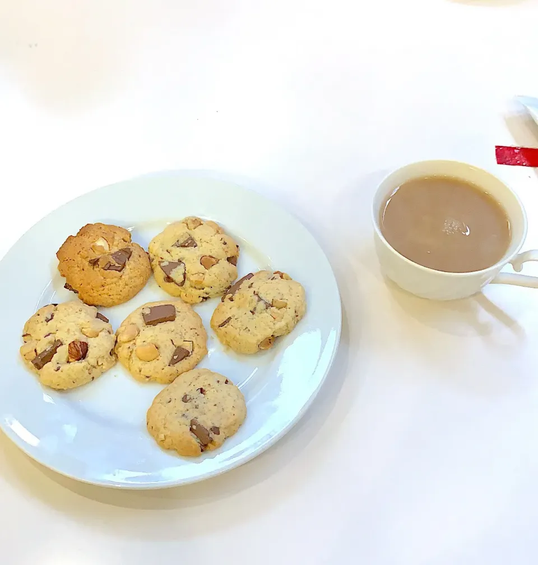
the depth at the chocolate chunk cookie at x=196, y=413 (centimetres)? Estimated at 52.0 centimetres.
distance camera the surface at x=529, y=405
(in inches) 21.7 inches, roughly.
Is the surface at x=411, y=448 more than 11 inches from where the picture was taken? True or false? True
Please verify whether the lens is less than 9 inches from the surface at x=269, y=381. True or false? False
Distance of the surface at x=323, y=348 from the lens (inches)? It's about 21.5 inches away.
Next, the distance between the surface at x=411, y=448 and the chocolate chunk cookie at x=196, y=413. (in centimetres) ~14.9 centimetres
